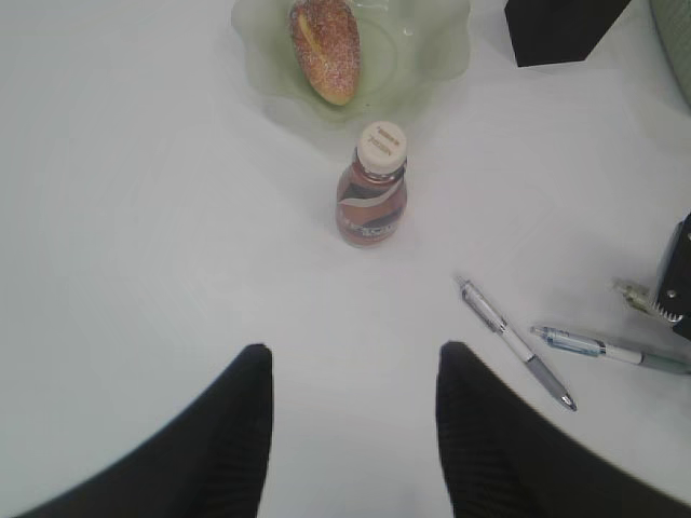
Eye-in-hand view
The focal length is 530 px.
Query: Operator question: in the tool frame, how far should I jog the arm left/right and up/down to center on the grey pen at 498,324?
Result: You'd move 5.0 inches to the right and 6.3 inches down.
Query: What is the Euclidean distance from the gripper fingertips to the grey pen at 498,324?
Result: 14.6 inches from the fingertips.
